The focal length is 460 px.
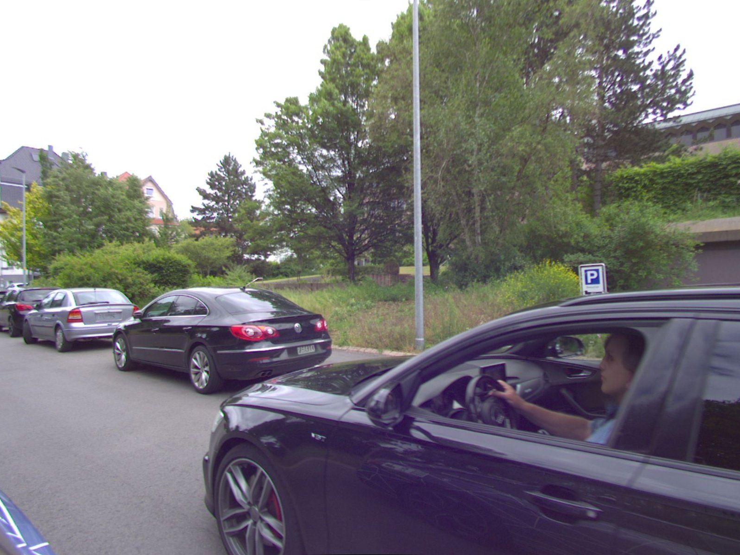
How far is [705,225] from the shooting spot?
13653 millimetres

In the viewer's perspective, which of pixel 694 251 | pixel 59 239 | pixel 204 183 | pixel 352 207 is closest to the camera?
pixel 694 251

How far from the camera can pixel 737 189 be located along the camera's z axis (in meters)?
14.3

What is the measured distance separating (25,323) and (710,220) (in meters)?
19.5

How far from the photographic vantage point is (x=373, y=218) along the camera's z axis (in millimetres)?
18736

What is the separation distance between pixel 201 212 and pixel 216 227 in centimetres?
315

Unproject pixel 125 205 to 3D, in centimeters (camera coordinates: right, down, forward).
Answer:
(-1984, -565, 3725)

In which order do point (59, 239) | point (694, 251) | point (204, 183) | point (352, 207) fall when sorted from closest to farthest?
point (694, 251), point (352, 207), point (59, 239), point (204, 183)

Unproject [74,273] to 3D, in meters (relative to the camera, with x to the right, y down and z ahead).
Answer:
(-13.77, -0.21, 21.40)

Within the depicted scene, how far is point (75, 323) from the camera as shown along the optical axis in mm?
10203

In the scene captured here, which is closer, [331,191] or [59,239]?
[331,191]

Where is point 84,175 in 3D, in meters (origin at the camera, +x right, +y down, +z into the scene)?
(-22.34, -7.79, 36.01)

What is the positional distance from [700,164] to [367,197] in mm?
11231

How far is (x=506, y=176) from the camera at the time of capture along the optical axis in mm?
12174

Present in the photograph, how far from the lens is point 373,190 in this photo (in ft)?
62.6

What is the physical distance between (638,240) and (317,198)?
10929 millimetres

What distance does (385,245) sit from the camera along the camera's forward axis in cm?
2140

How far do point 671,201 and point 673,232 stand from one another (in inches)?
199

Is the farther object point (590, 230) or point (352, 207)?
point (352, 207)

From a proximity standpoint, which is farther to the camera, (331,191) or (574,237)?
(331,191)

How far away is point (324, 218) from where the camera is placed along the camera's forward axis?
18824 millimetres

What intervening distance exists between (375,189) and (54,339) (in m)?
12.0

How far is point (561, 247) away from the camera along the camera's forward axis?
45.3 feet
